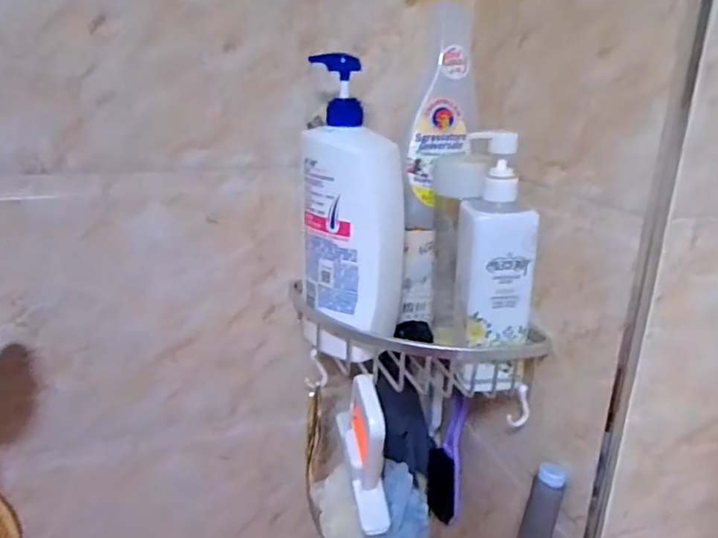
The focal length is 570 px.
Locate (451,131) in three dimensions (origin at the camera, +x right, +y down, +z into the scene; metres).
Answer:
(0.096, -0.143, 0.586)

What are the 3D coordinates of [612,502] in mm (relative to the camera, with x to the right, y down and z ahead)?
(218, 201, 482)

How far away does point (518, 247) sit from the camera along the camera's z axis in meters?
0.483

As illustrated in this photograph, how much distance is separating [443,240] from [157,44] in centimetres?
32.3

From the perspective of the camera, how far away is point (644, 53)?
0.406 meters

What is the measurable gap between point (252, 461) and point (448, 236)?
1.182 feet

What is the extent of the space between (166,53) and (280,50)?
0.106 metres

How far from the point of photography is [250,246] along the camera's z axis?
617mm

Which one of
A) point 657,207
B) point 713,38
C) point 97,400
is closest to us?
point 713,38

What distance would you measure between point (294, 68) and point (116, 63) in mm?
163

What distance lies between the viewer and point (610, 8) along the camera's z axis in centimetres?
43.4

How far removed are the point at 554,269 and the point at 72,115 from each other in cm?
46.0

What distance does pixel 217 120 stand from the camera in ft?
1.851

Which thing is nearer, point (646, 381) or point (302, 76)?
point (646, 381)

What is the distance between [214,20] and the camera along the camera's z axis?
0.529m

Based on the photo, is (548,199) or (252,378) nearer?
(548,199)

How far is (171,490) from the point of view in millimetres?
651

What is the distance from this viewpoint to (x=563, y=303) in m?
0.512

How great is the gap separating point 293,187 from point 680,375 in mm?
408

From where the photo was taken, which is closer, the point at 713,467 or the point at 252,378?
the point at 713,467

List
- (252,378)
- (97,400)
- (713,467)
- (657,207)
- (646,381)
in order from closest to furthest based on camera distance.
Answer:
1. (657,207)
2. (646,381)
3. (713,467)
4. (97,400)
5. (252,378)

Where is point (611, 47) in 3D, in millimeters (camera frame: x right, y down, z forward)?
(196, -172, 436)

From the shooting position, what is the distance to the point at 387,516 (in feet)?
1.755
